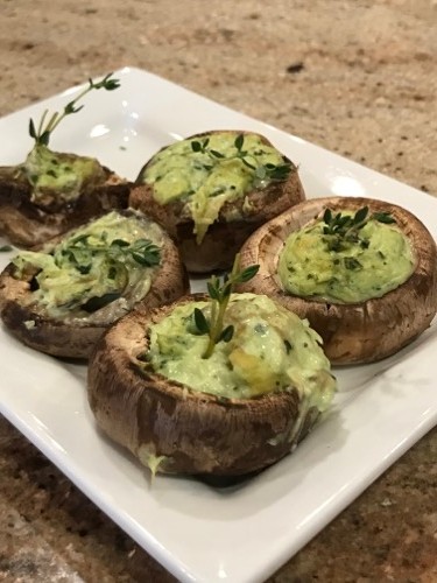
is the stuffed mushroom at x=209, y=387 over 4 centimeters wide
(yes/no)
Yes.

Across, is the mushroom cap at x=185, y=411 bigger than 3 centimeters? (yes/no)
Yes.

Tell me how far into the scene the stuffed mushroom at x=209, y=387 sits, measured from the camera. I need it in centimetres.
29.0 centimeters.

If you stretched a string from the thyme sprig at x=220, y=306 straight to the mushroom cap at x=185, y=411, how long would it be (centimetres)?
2.4 centimeters.

